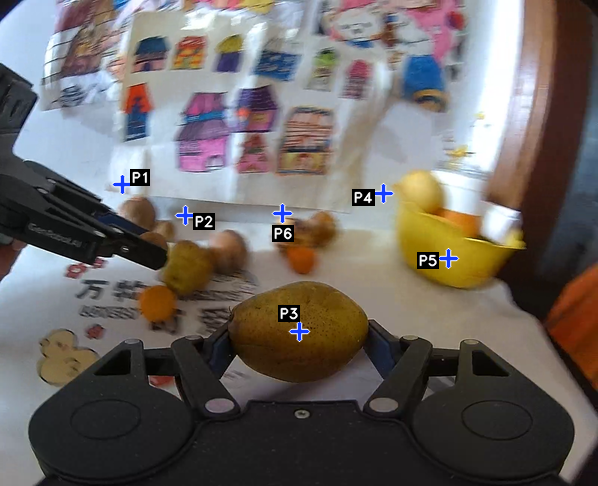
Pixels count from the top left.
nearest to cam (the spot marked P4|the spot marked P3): The spot marked P3.
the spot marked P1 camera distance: 32 cm.
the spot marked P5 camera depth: 32 cm.
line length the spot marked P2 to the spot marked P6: 14 cm.
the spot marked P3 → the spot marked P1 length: 34 cm.
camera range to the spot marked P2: 38 cm.
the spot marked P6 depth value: 42 cm.
